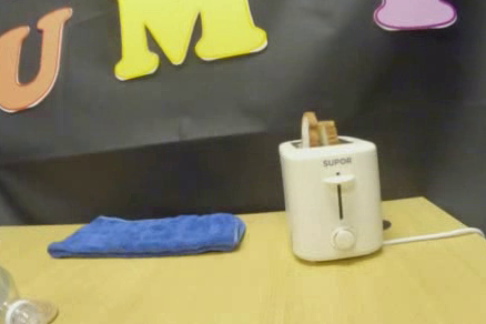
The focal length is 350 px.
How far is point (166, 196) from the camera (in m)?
0.75
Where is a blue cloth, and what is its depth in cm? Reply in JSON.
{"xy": [183, 233], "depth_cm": 58.1}
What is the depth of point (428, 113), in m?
0.58
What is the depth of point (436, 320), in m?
0.27
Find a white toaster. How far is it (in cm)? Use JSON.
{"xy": [331, 172], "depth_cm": 42.1}
